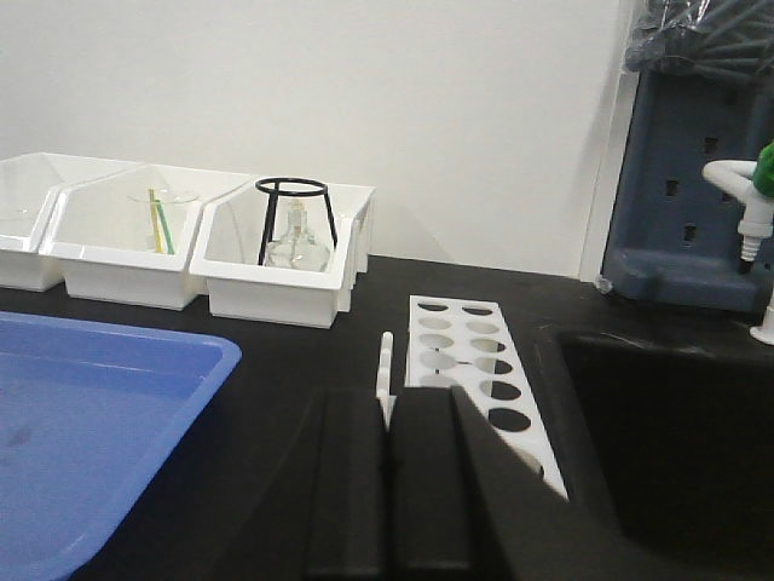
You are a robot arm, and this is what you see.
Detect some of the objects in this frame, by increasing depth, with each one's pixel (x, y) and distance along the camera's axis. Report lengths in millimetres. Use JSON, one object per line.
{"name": "white rack with holes", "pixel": [468, 344], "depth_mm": 392}
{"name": "blue plastic tray", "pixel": [90, 412], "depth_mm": 447}
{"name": "clear plastic bag", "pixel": [732, 41], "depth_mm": 644}
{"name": "white plastic bin", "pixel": [227, 245], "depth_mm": 665}
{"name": "clear glass flask", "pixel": [298, 248], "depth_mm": 682}
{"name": "black metal ring stand", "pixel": [270, 187], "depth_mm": 691}
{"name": "white plastic bin", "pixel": [128, 236], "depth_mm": 736}
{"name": "blue plastic drying rack", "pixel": [674, 239], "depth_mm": 778}
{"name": "white plastic bin", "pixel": [30, 184], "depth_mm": 790}

